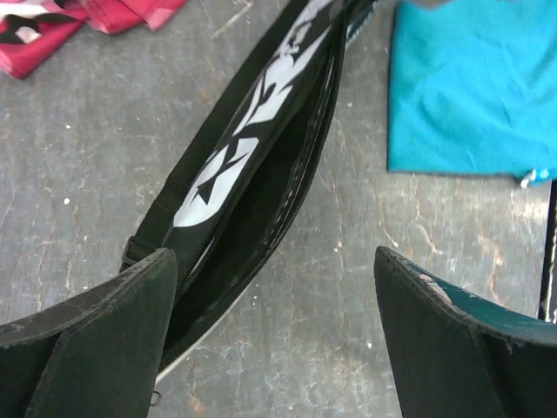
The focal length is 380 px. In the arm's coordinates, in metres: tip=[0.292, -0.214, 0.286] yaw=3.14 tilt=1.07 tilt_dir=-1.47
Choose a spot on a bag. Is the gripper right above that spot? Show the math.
Bag: pixel (252, 174)
Going straight down, the gripper lands at: (322, 270)
Gap right in the image: about -0.031 m
Gap up in the image: about 0.060 m
Image right, in the arm's axes = (cos(yaw), sin(yaw)) = (cos(3.14), sin(3.14)) = (-1.000, 0.002)
Image up, in the arm's axes = (-sin(yaw), cos(yaw)) = (-0.002, -1.000)
Move = gap right * image right + gap up * image up = -0.031 * (-1.000, 0.002) + 0.060 * (-0.002, -1.000) = (0.031, -0.060) m
Goal = tip + move = (0.292, -0.214) + (0.031, -0.060) = (0.323, -0.274) m
Distance to move = sqrt(0.031^2 + (-0.060)^2) = 0.068 m
Lined up (within 0.02 m)? 0.068 >= 0.02, so no
